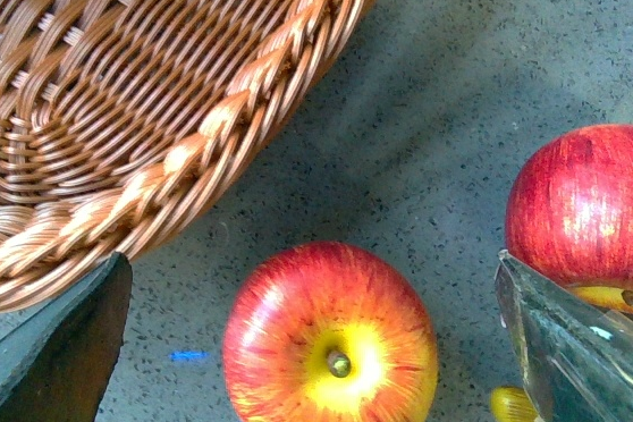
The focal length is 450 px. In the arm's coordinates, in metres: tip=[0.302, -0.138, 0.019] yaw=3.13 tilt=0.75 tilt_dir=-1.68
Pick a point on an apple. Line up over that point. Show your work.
Apple: at (329, 346)
Where the gripper would land: (282, 270)
Error right in the image ≈ 0.015 m
Error up in the image ≈ -0.023 m
Image right, in the arm's axes = (cos(yaw), sin(yaw)) = (cos(3.13), sin(3.13)) = (-1.000, 0.012)
Image up, in the arm's axes = (-sin(yaw), cos(yaw)) = (-0.012, -1.000)
Move = error right · image right + error up · image up = 0.015 · (-1.000, 0.012) + (-0.023) · (-0.012, -1.000) = (-0.015, 0.023) m
New position = tip + move = (0.302, -0.138) + (-0.015, 0.023) = (0.287, -0.115) m
Distance to move = √((-0.015)² + 0.023²) = 0.027 m
Lined up before the move (within 0.02 m)? 0.027 ≥ 0.02, so no
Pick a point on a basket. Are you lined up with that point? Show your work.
Basket: at (112, 49)
Where the gripper would land: (282, 270)
Error right in the image ≈ -0.072 m
Error up in the image ≈ 0.097 m
Image right, in the arm's axes = (cos(yaw), sin(yaw)) = (cos(3.13), sin(3.13)) = (-1.000, 0.012)
Image up, in the arm's axes = (-sin(yaw), cos(yaw)) = (-0.012, -1.000)
Move = error right · image right + error up · image up = -0.072 · (-1.000, 0.012) + 0.097 · (-0.012, -1.000) = (0.071, -0.098) m
New position = tip + move = (0.302, -0.138) + (0.071, -0.098) = (0.373, -0.236) m
Distance to move = √(0.071² + (-0.098)²) = 0.121 m
Lined up (within 0.02 m)? 0.121 ≥ 0.02, so no
